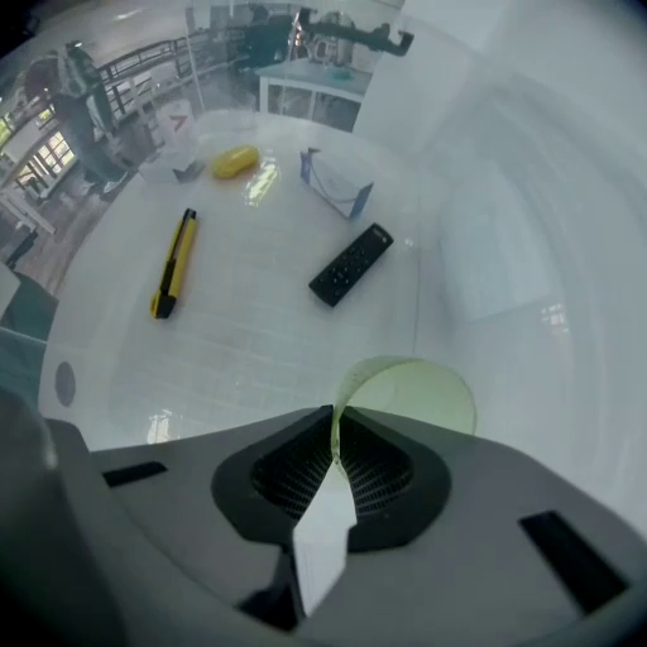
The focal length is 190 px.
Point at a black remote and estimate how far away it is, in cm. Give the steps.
Pixel: (353, 264)
Endpoints: (341, 252), (363, 275)
Span in the image = √((363 - 341)² + (275 - 252)²) = 32 px
Actual span ≈ 4.6 cm
Depth = focal length × actual span / span in the image = 190 × 4.6 / 32 = 27.3 cm
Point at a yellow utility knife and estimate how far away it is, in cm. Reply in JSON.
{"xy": [176, 264], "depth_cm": 22.0}
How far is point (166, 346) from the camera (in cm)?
20.2
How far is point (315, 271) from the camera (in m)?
0.263
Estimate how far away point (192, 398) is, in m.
0.193
